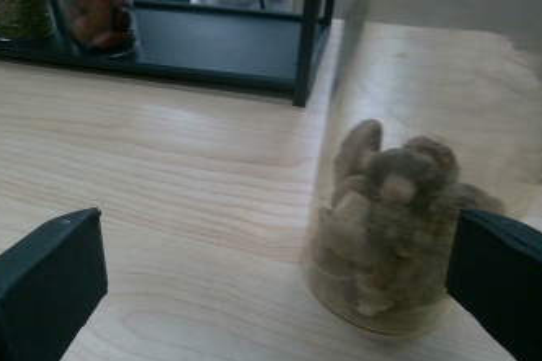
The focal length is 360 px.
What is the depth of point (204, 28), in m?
0.39
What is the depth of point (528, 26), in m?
0.07
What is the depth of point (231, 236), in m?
0.17
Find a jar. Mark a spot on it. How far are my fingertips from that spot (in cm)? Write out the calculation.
Where the fingertips would meet: pixel (273, 216), depth ≈ 11.2 cm
Jar: pixel (95, 20), depth ≈ 30.6 cm
Forward = object depth - fingertip depth = 30.6 - 11.2 = 19.4 cm
Right of the fingertips ≈ -13.9 cm
Down from the fingertips ≈ -15.9 cm
Straight-line distance = √(forward² + right² + down²) = √(19.4² + (-13.9)² + (-15.9)²) = 28.7 cm
